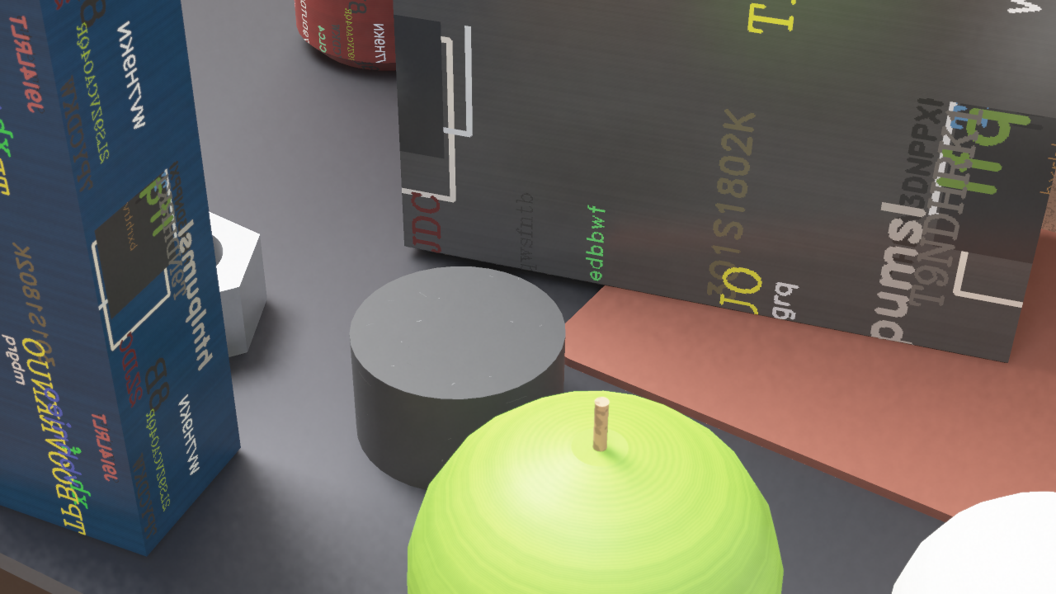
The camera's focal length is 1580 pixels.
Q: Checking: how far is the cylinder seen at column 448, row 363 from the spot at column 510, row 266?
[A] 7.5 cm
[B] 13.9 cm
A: [A] 7.5 cm
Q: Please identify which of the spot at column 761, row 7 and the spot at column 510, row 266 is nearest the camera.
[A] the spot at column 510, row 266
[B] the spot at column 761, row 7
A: [B] the spot at column 761, row 7
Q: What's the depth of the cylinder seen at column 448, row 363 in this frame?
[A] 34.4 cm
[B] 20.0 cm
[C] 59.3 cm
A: [A] 34.4 cm
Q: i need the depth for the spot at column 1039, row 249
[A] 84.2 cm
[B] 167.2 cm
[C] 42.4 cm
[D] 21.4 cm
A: [C] 42.4 cm
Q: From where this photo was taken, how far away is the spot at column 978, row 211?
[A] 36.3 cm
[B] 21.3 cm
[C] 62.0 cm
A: [A] 36.3 cm
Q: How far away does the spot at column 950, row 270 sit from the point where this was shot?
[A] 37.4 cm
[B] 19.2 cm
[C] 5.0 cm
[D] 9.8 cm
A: [A] 37.4 cm
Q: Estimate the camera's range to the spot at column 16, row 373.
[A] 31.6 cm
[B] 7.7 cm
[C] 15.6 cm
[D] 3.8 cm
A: [A] 31.6 cm
